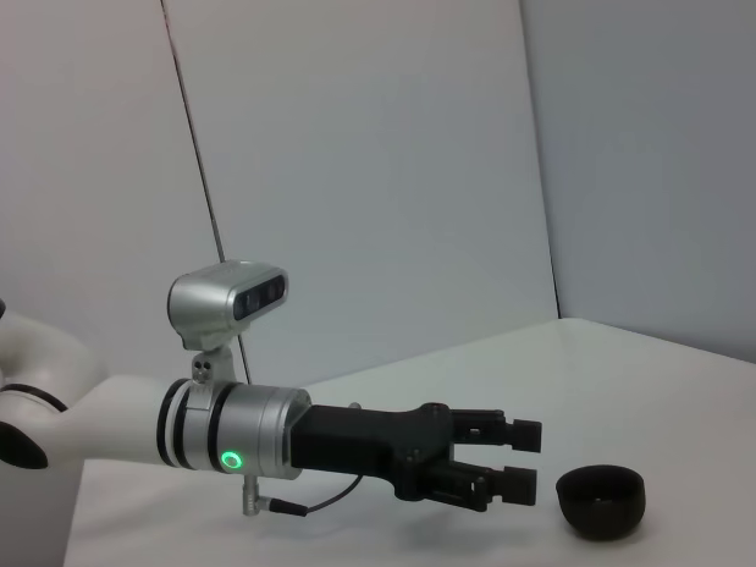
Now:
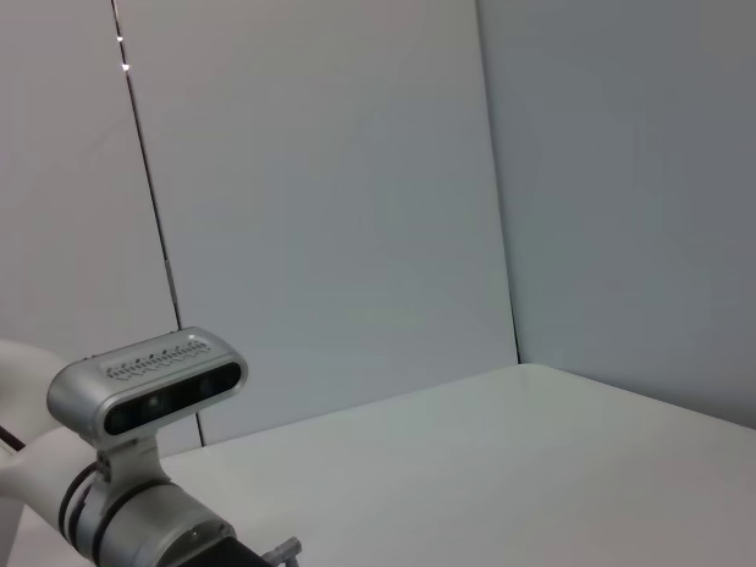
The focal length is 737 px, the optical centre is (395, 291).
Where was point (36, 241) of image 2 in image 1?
[85, 207]
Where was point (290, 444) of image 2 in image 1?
[336, 399]
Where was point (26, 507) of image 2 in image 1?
[88, 464]
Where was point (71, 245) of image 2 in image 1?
[119, 210]
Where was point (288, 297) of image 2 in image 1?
[329, 257]
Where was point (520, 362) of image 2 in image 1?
[561, 316]
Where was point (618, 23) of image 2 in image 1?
out of view
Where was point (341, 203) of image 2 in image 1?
[378, 162]
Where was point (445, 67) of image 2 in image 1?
[479, 20]
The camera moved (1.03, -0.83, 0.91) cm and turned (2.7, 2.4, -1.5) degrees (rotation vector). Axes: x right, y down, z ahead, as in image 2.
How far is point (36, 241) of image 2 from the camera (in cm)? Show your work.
Same point in image 1: (85, 207)
Lens distortion: small
Corrected for the turn = (85, 207) rotated by (-2.7, -2.4, 1.5) degrees = (51, 232)
Parallax in x = 51 - 36 = 15 px
Pixels from centre = 51 - 395 = -344 px
Depth = (focal length * move right - pixels from centre * move ahead) / parallax = (737 * 1.03 - (-344) * 0.91) / 15 = (759.11 - (-313.04)) / 15 = 1072.15 / 15 = 71.5 cm
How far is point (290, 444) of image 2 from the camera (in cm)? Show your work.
Same point in image 1: (336, 399)
Lens distortion: small
Corrected for the turn = (336, 399) rotated by (-2.7, -2.4, 1.5) degrees = (301, 433)
Parallax in x = 301 - 290 = 11 px
Pixels from centre = 301 - 395 = -94 px
Depth = (focal length * move right - pixels from centre * move ahead) / parallax = (737 * 1.03 - (-94) * 0.91) / 11 = (759.11 - (-85.54)) / 11 = 844.65 / 11 = 76.8 cm
